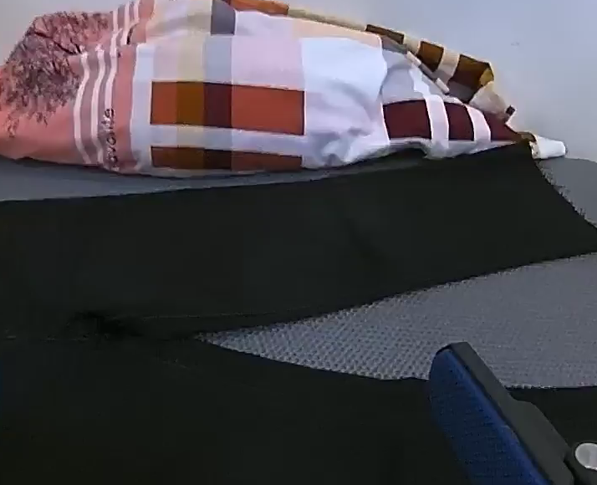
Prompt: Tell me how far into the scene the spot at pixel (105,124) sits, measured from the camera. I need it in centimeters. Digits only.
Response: 54.1

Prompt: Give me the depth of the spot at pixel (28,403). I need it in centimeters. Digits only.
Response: 31.2

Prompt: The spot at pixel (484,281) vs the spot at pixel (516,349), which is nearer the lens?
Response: spot at pixel (516,349)

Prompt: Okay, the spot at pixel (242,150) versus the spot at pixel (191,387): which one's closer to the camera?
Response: spot at pixel (191,387)

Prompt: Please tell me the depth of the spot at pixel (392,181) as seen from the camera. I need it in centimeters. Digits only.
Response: 57.1

